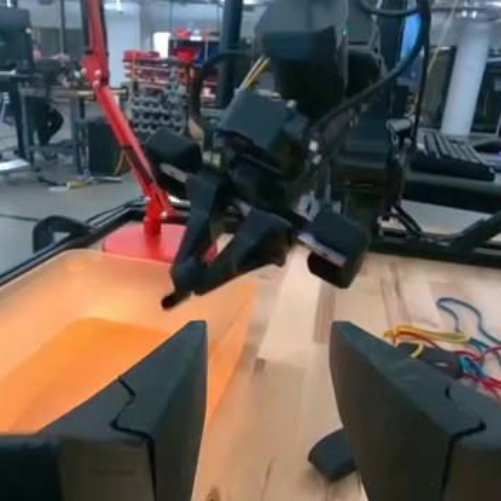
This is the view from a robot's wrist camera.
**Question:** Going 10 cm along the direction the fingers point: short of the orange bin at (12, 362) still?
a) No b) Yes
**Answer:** b

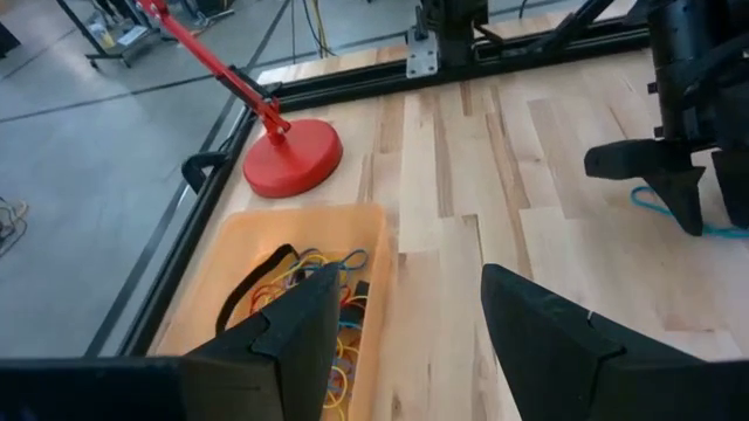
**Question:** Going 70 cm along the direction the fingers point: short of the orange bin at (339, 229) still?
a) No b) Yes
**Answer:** a

